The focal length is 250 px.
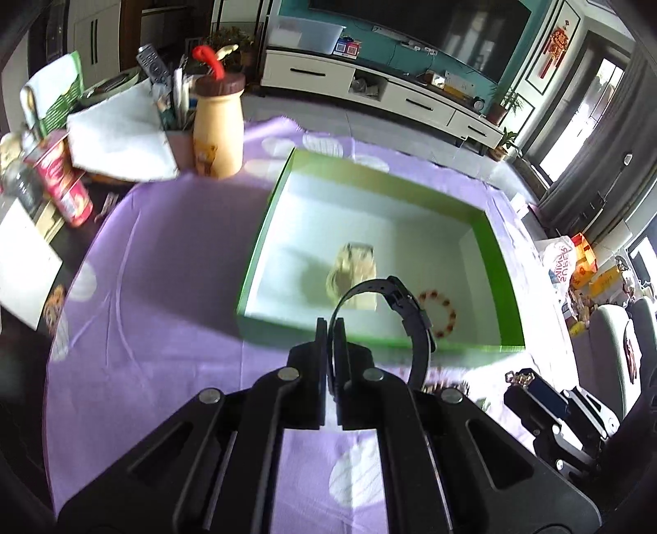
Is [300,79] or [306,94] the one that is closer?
[300,79]

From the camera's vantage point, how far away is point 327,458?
16.7 centimetres

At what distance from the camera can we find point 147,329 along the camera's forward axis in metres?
0.185

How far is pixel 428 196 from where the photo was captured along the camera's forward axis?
0.303 m

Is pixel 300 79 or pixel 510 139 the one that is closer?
pixel 300 79

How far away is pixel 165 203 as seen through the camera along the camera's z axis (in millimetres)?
268

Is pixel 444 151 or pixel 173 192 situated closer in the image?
pixel 173 192

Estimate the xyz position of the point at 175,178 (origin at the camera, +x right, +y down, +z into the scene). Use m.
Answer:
(-0.215, -0.115, 0.295)

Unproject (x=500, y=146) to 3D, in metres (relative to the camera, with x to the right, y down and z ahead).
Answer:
(1.721, -1.137, 1.907)

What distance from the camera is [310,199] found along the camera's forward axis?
32.7cm

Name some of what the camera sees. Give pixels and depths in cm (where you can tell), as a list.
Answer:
- yellow bear bottle (217, 136): 26.4 cm
- green box (263, 242)
- black watch band (410, 316)

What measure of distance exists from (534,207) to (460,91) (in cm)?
120.8

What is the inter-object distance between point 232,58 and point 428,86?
1438mm

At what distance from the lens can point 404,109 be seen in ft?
5.125

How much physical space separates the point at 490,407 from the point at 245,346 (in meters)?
0.288

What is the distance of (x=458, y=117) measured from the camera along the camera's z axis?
1.575m

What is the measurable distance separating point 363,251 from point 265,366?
0.134 m

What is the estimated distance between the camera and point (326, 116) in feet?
4.852
